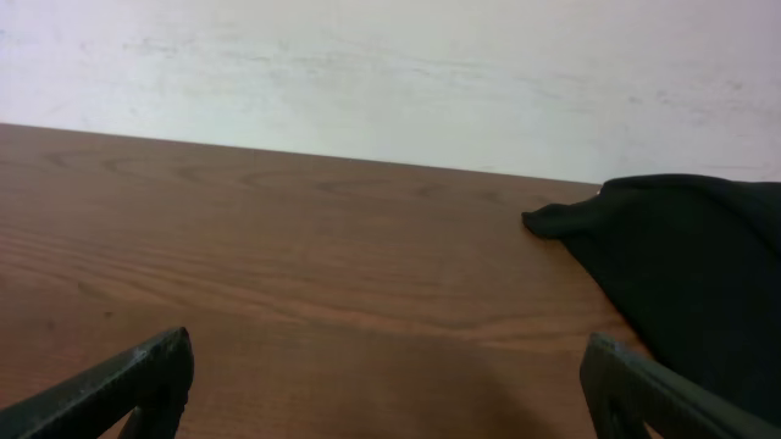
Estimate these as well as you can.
TCP lateral offset to the dark cloth @ (674, 237) (mm; count right as positive) = +262
the dark cloth @ (674, 237) distance from viewpoint (mm) = 361
